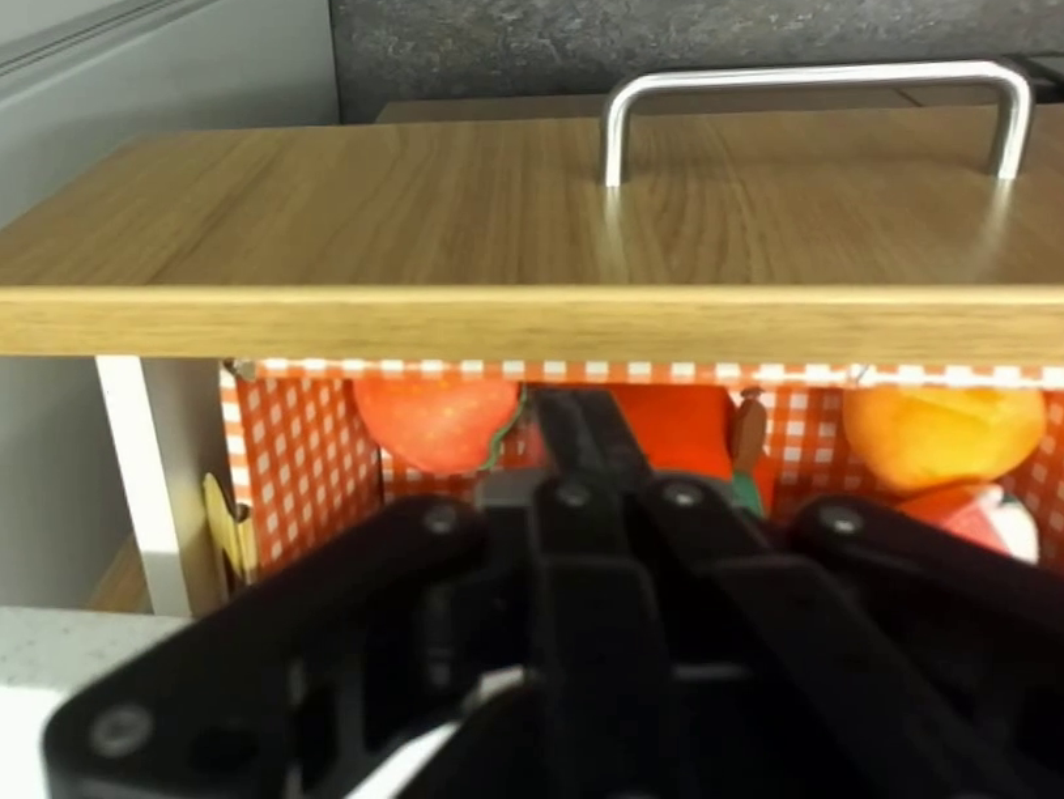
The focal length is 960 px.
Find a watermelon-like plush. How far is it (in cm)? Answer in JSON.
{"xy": [435, 421], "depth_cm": 30.2}
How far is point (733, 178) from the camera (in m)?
0.264
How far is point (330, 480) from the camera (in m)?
0.327
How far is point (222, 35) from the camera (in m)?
0.699
